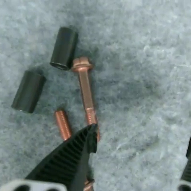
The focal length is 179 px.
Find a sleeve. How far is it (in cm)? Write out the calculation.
Pixel: (65, 47)
Opposite edges: (59, 69), (69, 28)
Apparent size = sqrt((69 - 59)**2 + (69 - 28)**2) = 42 px
Real size ~ 3.7 cm
Distance from the camera = focal length * real size / apparent size = 179 * 3.7 / 42 = 15.8 cm
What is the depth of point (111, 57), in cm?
16.8
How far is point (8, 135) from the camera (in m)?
0.16
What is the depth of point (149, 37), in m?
0.17
